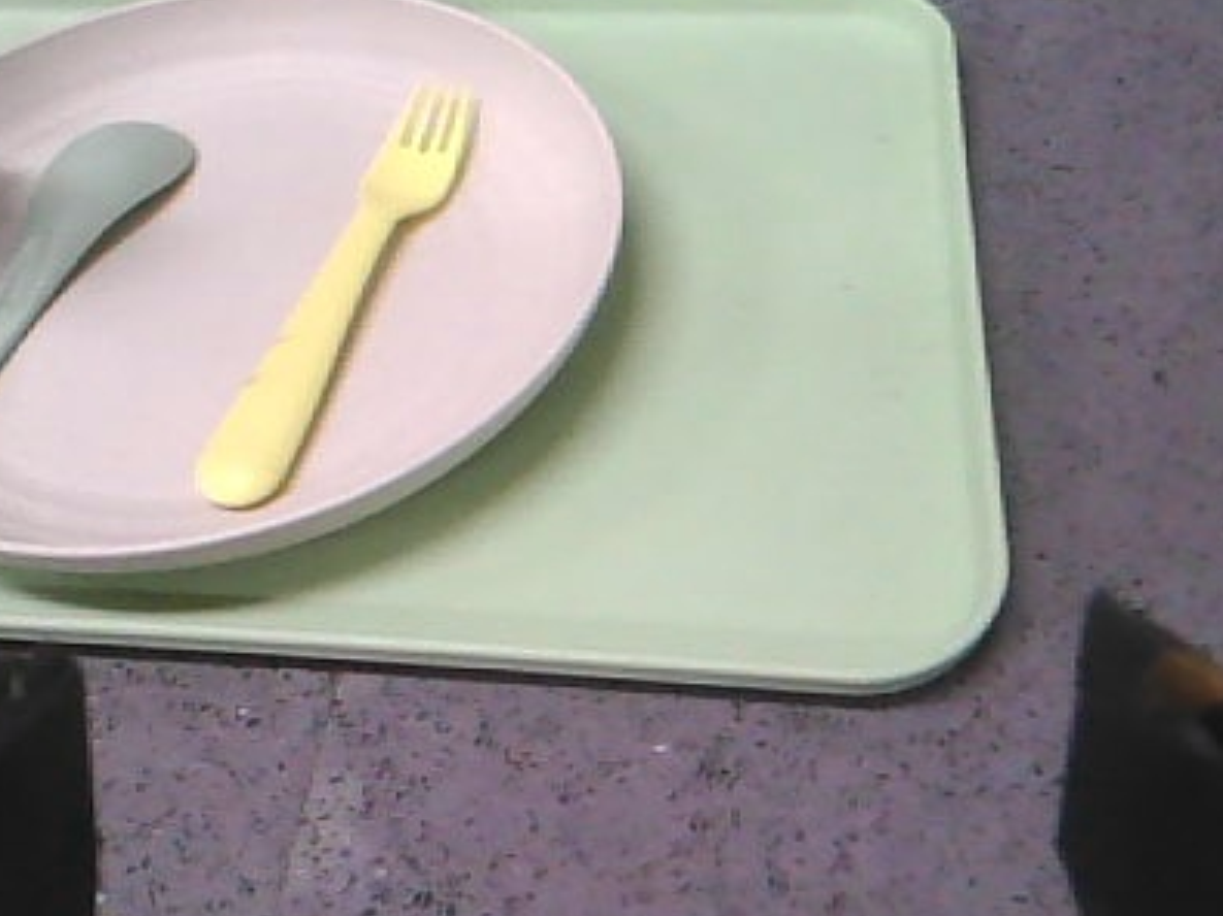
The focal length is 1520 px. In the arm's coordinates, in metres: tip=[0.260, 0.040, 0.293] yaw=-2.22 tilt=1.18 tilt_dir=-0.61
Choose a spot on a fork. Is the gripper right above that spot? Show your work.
Fork: pixel (249, 456)
Spot straight below the gripper: below the picture
Offset right in the picture ≈ -0.093 m
Offset up in the picture ≈ 0.190 m
Picture right, in the arm's axes = (cos(yaw), sin(yaw)) = (cos(-2.22), sin(-2.22)) = (-0.605, -0.797)
Picture up, in the arm's axes = (-sin(yaw), cos(yaw)) = (0.797, -0.605)
Move = offset right * picture right + offset up * picture up = -0.093 * (-0.605, -0.797) + 0.190 * (0.797, -0.605) = (0.208, -0.041) m
New position = tip + move = (0.260, 0.040) + (0.208, -0.041) = (0.468, -0.001) m
Distance to move = sqrt(0.208^2 + (-0.041)^2) = 0.212 m
Lined up (within 0.02 m)? 0.212 >= 0.02, so no
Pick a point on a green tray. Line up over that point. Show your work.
Green tray: pixel (750, 493)
Spot straight below the gripper: below the picture
Offset right in the picture ≈ 0.027 m
Offset up in the picture ≈ 0.178 m
Picture right, in the arm's axes = (cos(yaw), sin(yaw)) = (cos(-2.22), sin(-2.22)) = (-0.605, -0.797)
Picture up, in the arm's axes = (-sin(yaw), cos(yaw)) = (0.797, -0.605)
Move = offset right * picture right + offset up * picture up = 0.027 * (-0.605, -0.797) + 0.178 * (0.797, -0.605) = (0.126, -0.129) m
New position = tip + move = (0.260, 0.040) + (0.126, -0.129) = (0.386, -0.089) m
Distance to move = sqrt(0.126^2 + (-0.129)^2) = 0.180 m
Lined up to begin with (within 0.02 m)? 0.180 >= 0.02, so no
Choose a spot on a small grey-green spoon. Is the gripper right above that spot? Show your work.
Small grey-green spoon: pixel (119, 168)
Spot straight below the gripper: below the picture
Offset right in the picture ≈ -0.145 m
Offset up in the picture ≈ 0.302 m
Picture right, in the arm's axes = (cos(yaw), sin(yaw)) = (cos(-2.22), sin(-2.22)) = (-0.605, -0.797)
Picture up, in the arm's axes = (-sin(yaw), cos(yaw)) = (0.797, -0.605)
Move = offset right * picture right + offset up * picture up = -0.145 * (-0.605, -0.797) + 0.302 * (0.797, -0.605) = (0.328, -0.067) m
New position = tip + move = (0.260, 0.040) + (0.328, -0.067) = (0.588, -0.027) m
Distance to move = sqrt(0.328^2 + (-0.067)^2) = 0.335 m
Lined up (within 0.02 m)? 0.335 >= 0.02, so no
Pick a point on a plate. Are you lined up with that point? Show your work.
Plate: pixel (283, 78)
Spot straight below the gripper: below the picture
Offset right in the picture ≈ -0.102 m
Offset up in the picture ≈ 0.352 m
Picture right, in the arm's axes = (cos(yaw), sin(yaw)) = (cos(-2.22), sin(-2.22)) = (-0.605, -0.797)
Picture up, in the arm's axes = (-sin(yaw), cos(yaw)) = (0.797, -0.605)
Move = offset right * picture right + offset up * picture up = -0.102 * (-0.605, -0.797) + 0.352 * (0.797, -0.605) = (0.342, -0.132) m
New position = tip + move = (0.260, 0.040) + (0.342, -0.132) = (0.602, -0.092) m
Distance to move = sqrt(0.342^2 + (-0.132)^2) = 0.367 m
Lined up (within 0.02 m)? 0.367 >= 0.02, so no
